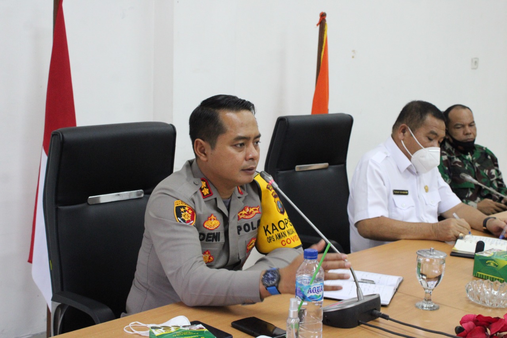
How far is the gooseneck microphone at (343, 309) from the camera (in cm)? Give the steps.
Edge pixels: (259, 172), (380, 307)
Real size across the view ≈ 45.4 cm
Apparent size = √((380 - 259)² + (307 - 172)²) = 181 px
Focal length ≈ 1110 px
Depth = focal length × real size / apparent size = 1110 × 45.4 / 181 = 278.4 cm
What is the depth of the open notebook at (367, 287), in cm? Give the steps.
Edge pixels: (324, 282), (396, 290)
Real size across the view ≈ 19.3 cm
Apparent size = √((396 - 324)² + (290 - 282)²) = 72 px
Depth = focal length × real size / apparent size = 1110 × 19.3 / 72 = 297.5 cm
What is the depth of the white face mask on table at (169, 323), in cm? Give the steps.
Edge pixels: (123, 330), (190, 321)
Real size across the view ≈ 16.3 cm
Apparent size = √((190 - 123)² + (330 - 321)²) = 68 px
Depth = focal length × real size / apparent size = 1110 × 16.3 / 68 = 266.1 cm
